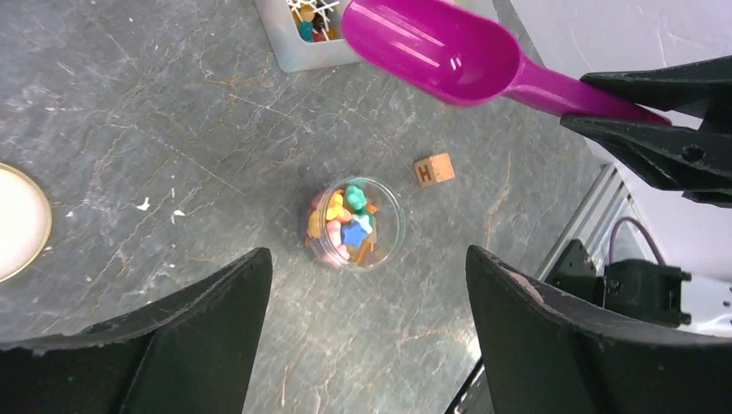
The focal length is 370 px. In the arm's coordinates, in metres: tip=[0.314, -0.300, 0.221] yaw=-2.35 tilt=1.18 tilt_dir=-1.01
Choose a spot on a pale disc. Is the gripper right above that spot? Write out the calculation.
Pale disc: at (13, 220)
Where the gripper would land: (253, 277)
Gap right in the picture ≈ -0.161 m
Gap up in the picture ≈ 0.034 m
Picture right, in the arm's axes = (cos(yaw), sin(yaw)) = (cos(-2.35), sin(-2.35)) = (-0.703, -0.711)
Picture up, in the arm's axes = (-sin(yaw), cos(yaw)) = (0.711, -0.703)
Move = gap right × picture right + gap up × picture up = -0.161 × (-0.703, -0.711) + 0.034 × (0.711, -0.703) = (0.137, 0.091) m
Goal = tip + move = (0.314, -0.300) + (0.137, 0.091) = (0.451, -0.209) m
Length of the move = √(0.137² + 0.091²) = 0.164 m
Lined up (within 0.02 m)? 0.164 ≥ 0.02, so no
